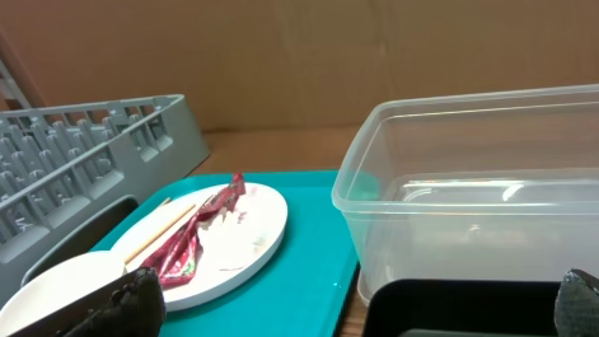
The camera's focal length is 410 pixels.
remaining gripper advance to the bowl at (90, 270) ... 6.0 inches
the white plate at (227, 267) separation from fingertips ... 12.9 inches
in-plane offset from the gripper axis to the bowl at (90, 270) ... 7.5 inches left, 5.3 inches down
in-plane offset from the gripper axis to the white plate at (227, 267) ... 4.9 inches left, 7.8 inches down
